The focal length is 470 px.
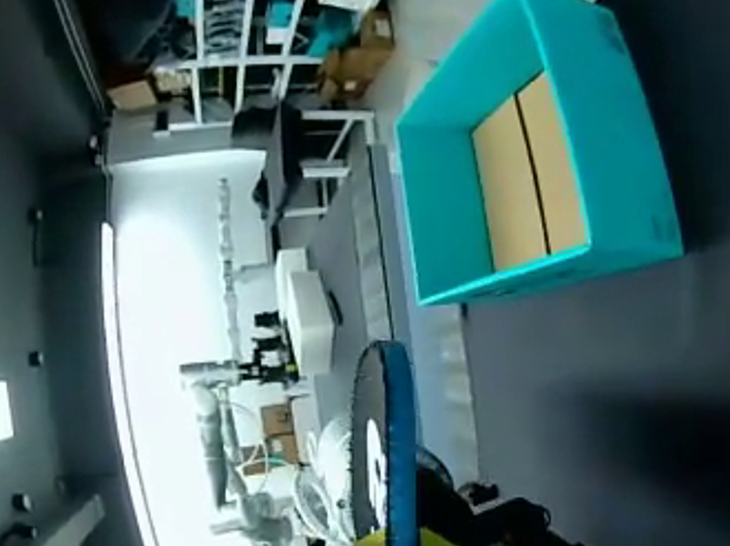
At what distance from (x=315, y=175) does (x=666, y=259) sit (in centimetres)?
335.8

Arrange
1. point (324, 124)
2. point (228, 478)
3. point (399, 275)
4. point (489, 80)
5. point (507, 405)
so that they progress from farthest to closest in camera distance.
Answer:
point (324, 124) > point (228, 478) > point (399, 275) > point (507, 405) > point (489, 80)

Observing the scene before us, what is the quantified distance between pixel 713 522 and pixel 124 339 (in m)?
4.912

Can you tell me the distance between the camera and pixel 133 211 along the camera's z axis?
14.865 feet

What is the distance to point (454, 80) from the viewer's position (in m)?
0.593

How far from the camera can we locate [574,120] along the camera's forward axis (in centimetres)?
35.8

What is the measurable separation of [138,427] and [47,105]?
3.340 meters

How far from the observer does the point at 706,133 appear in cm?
33.8

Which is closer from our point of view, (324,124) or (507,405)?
(507,405)

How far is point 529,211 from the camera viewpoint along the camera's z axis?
2.045 feet

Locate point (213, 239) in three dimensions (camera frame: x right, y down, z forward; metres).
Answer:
(-1.559, -0.381, 4.640)

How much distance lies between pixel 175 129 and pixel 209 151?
1.550ft

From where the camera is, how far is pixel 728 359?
32.4 cm

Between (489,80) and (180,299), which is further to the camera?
(180,299)

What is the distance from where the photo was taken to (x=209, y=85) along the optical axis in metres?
4.286

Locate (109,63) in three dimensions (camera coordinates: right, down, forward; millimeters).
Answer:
(-2568, -2230, 3853)

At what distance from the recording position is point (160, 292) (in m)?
4.456

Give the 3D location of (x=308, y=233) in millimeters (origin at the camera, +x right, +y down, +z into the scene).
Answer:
(-589, -425, 4854)

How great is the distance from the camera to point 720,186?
331 mm

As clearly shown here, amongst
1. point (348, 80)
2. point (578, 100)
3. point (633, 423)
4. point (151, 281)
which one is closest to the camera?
point (578, 100)

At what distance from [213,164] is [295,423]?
112.03 inches

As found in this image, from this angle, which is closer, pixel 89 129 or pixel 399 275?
pixel 399 275

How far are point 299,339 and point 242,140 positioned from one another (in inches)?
126.99
